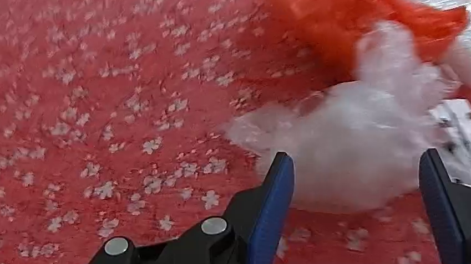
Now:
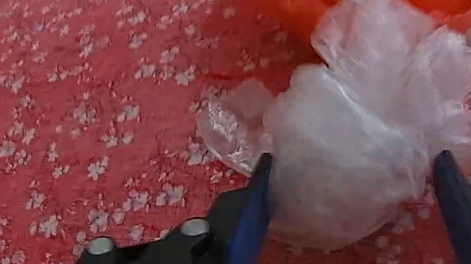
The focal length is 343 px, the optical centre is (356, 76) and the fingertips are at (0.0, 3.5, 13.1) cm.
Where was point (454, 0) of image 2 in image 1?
[435, 29]
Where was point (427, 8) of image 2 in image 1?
[417, 34]
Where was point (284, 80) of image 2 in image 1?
[306, 86]
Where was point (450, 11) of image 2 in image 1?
[433, 37]
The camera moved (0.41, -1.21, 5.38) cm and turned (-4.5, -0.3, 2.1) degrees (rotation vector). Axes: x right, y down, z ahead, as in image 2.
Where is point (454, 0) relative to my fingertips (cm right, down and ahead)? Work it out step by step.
Match in image 1: (435, 29)
Lens distortion: too large to triangulate
Depth ≈ 15.1 cm
Right of the camera ≈ 4.5 cm
Down from the camera ≈ -3.5 cm
Offset = (right, down, depth) - fingertips = (4.5, -3.5, 15.1) - (0.0, 3.5, 13.1) = (4.5, -7.0, 2.0) cm
Is that point where the fingertips would close? no
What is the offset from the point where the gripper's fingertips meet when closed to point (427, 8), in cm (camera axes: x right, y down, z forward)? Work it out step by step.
Match in image 1: (417, 34)
Lens distortion: too large to triangulate
Depth ≈ 15.0 cm
Right of the camera = (x - centre x) * depth / focal length = (427 - 356) * 15.0 / 343 = 3.1 cm
Down from the camera = (y - centre y) * depth / focal length = (8 - 76) * 15.0 / 343 = -3.0 cm
Offset = (right, down, depth) - fingertips = (3.1, -3.0, 15.0) - (0.0, 3.5, 13.1) = (3.1, -6.5, 1.9) cm
Is that point where the fingertips would close? no
